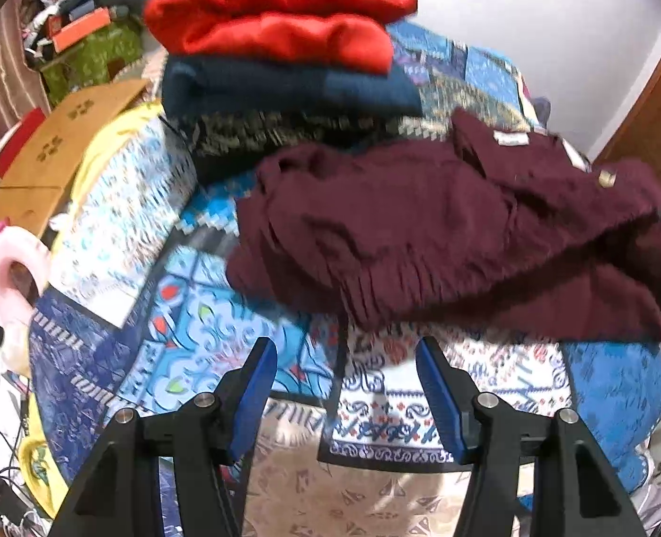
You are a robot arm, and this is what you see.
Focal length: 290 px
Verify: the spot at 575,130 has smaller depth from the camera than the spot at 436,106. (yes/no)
no

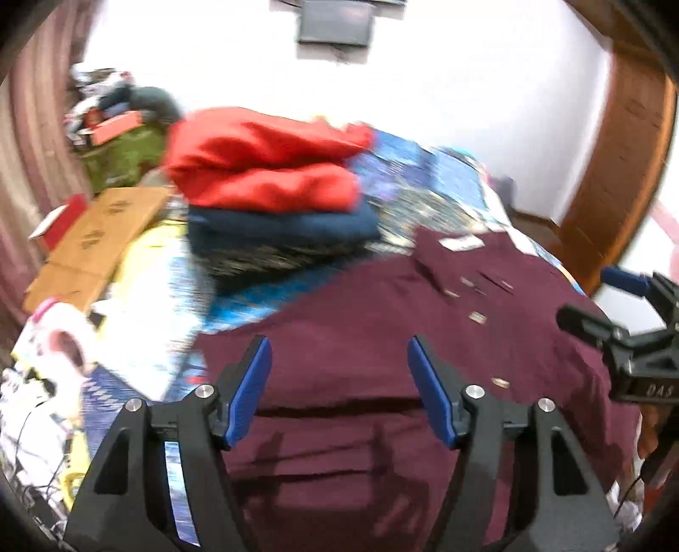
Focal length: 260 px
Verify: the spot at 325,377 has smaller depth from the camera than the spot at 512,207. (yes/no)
yes

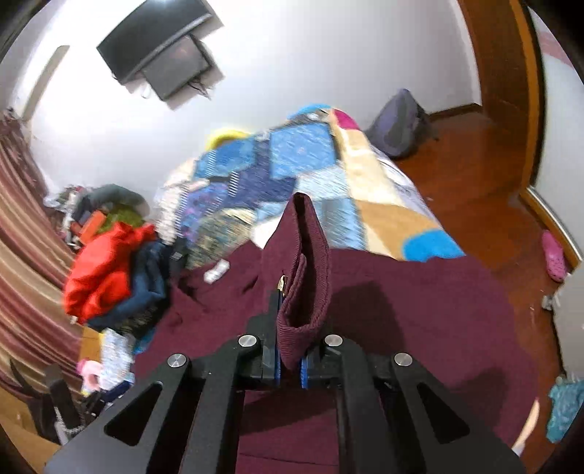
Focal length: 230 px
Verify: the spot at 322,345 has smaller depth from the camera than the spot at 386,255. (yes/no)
yes

